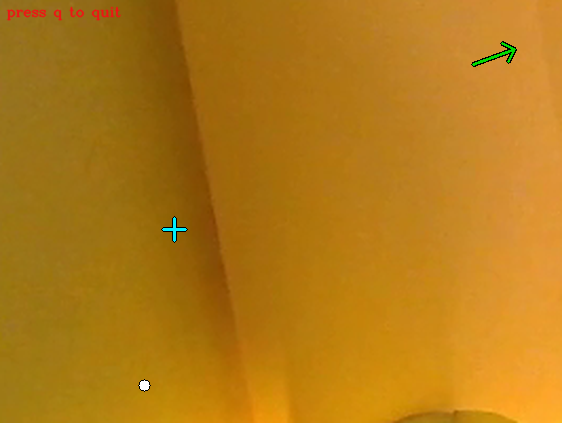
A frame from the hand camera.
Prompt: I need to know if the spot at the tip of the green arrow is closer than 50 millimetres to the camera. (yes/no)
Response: no

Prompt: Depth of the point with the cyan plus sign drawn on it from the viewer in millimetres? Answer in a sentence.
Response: The depth is 80 millimetres.

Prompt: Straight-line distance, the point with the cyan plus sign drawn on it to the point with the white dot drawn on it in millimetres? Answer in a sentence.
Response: The distance is about 16 millimetres.

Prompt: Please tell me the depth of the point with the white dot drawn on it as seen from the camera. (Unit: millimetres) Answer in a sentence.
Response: That's 84 millimetres.

